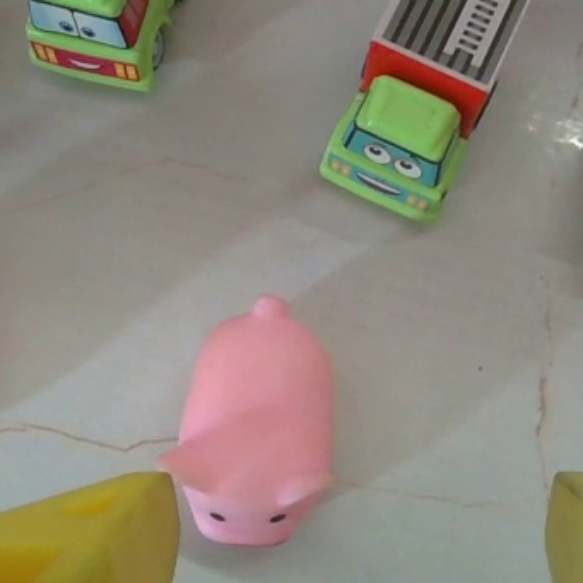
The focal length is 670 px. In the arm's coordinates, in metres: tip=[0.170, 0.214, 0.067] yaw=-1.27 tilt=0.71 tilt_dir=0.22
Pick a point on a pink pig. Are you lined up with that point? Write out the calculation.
Pink pig: at (257, 423)
Going straight down, the gripper lands at: (347, 482)
Gap right in the picture ≈ -0.018 m
Gap up in the picture ≈ 0.012 m
Picture right, in the arm's axes = (cos(yaw), sin(yaw)) = (cos(-1.27), sin(-1.27)) = (0.296, -0.955)
Picture up, in the arm's axes = (-sin(yaw), cos(yaw)) = (0.955, 0.296)
Move = gap right × picture right + gap up × picture up = -0.018 × (0.296, -0.955) + 0.012 × (0.955, 0.296) = (0.006, 0.021) m
Target = tip + move = (0.170, 0.214) + (0.006, 0.021) = (0.176, 0.235) m
Distance to move = √(0.006² + 0.021²) = 0.022 m
Lined up (within 0.02 m)? 0.022 ≥ 0.02, so no
